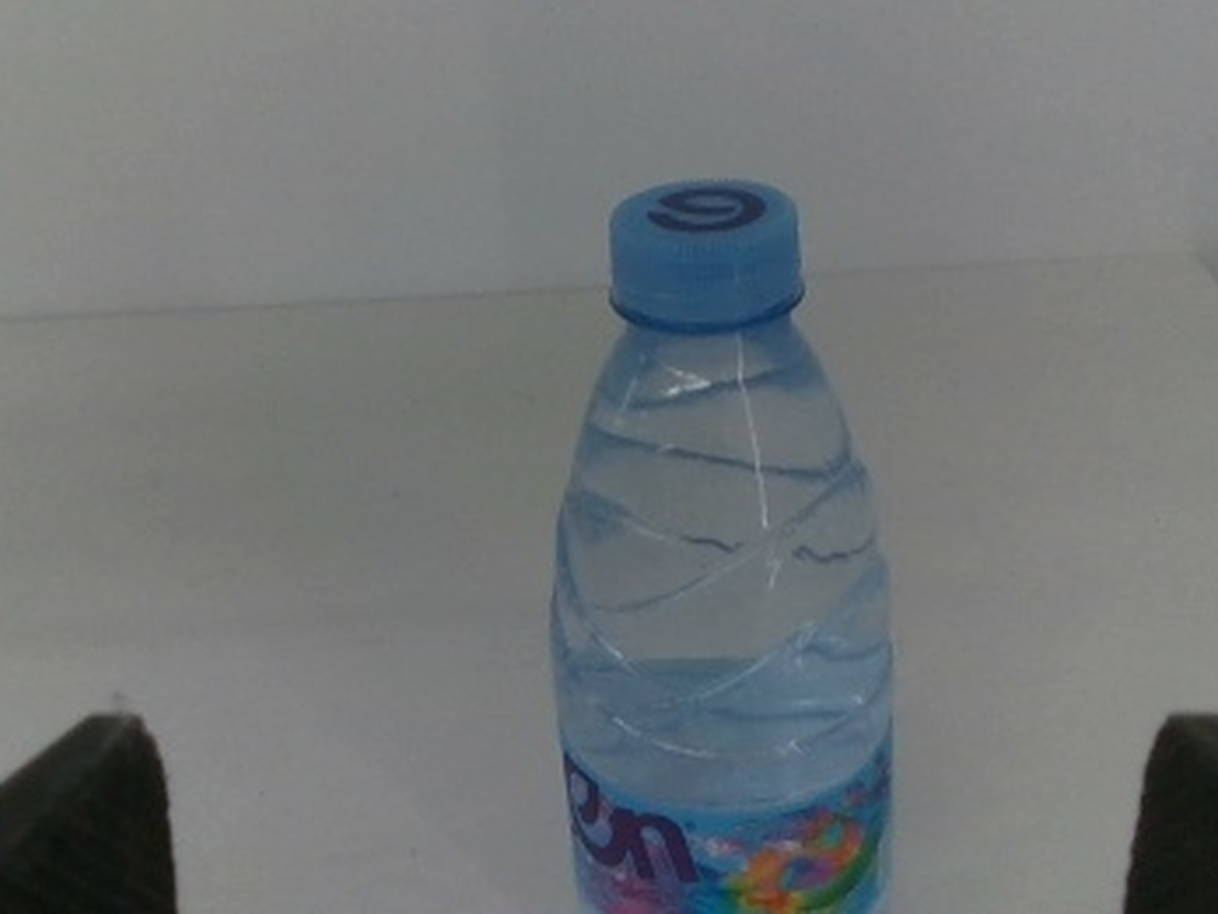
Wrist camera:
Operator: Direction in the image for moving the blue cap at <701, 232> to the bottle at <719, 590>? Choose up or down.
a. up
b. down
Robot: b.
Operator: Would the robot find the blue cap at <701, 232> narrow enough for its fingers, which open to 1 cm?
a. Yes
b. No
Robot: b.
